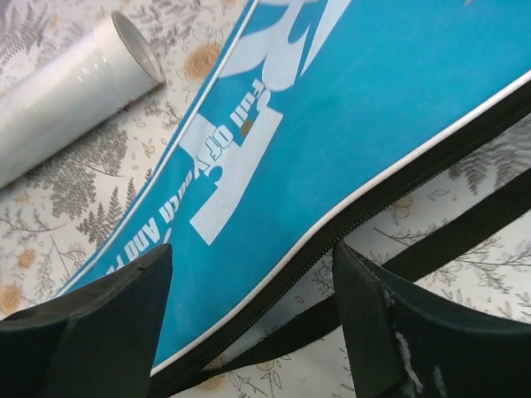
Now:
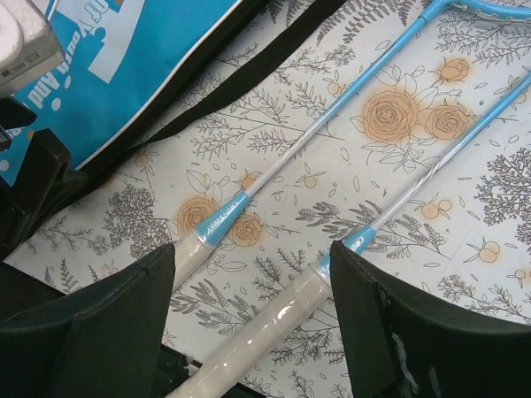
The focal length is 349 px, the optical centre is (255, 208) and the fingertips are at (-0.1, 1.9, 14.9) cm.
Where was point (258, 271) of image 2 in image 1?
out of view
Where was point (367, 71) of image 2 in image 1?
out of view
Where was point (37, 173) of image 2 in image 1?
out of view
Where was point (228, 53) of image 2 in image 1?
[400, 228]
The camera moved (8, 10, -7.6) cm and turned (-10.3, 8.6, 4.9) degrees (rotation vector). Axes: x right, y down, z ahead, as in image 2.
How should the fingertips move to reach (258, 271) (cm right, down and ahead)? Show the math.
Match in image 1: out of view, so can't triangulate
Depth by eye ≈ 27.6 cm
Right of the camera = (x - centre x) · depth / focal length = (258 - 255) · 27.6 / 349 = 0.2 cm
Down from the camera = (y - centre y) · depth / focal length = (271 - 208) · 27.6 / 349 = 5.0 cm
Offset = (right, down, depth) - fingertips = (0.2, 5.0, 27.6) - (-0.1, 1.9, 14.9) = (0.3, 3.1, 12.7) cm
Between the fingers? no
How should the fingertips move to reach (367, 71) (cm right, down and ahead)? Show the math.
Match in image 1: out of view, so can't triangulate
Depth by eye ≈ 25.7 cm
Right of the camera ≈ 8.4 cm
Down from the camera ≈ -10.2 cm
Offset = (right, down, depth) - fingertips = (8.4, -10.2, 25.7) - (-0.1, 1.9, 14.9) = (8.5, -12.1, 10.8) cm
Between the fingers? no
